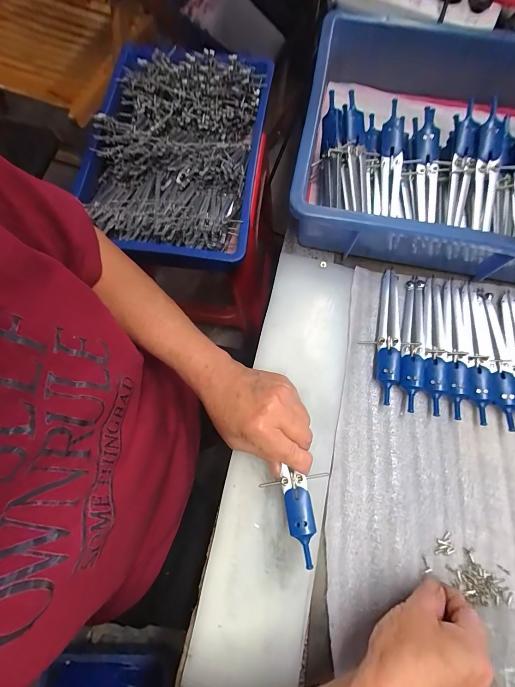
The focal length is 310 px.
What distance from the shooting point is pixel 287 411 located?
26.0cm

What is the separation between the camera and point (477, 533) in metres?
0.287

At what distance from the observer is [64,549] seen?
179 mm

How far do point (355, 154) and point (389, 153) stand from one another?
3.9 cm

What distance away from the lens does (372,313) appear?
349mm

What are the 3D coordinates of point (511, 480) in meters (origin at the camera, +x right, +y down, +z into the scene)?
(0.241, 0.131, 0.299)

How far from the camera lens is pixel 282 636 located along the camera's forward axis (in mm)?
257

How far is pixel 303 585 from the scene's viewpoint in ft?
0.893

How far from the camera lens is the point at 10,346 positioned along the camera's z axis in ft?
0.563

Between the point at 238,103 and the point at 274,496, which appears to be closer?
the point at 274,496

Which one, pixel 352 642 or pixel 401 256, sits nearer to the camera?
pixel 352 642

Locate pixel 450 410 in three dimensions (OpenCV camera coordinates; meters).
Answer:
(0.189, 0.066, 0.309)

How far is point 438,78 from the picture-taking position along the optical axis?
15.98 inches

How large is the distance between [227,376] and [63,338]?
128 millimetres

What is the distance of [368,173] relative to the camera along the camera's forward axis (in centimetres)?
35.3

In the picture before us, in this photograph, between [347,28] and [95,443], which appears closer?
[95,443]

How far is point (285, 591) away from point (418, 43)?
587 mm

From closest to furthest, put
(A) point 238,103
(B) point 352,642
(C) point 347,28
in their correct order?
(B) point 352,642
(C) point 347,28
(A) point 238,103

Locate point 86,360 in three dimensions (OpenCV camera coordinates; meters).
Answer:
(-0.118, 0.012, 0.216)

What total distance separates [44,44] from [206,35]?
0.627 metres

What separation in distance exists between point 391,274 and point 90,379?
31.4 centimetres

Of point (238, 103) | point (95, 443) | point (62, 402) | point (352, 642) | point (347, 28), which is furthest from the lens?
point (238, 103)

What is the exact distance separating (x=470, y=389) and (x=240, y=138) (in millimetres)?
589
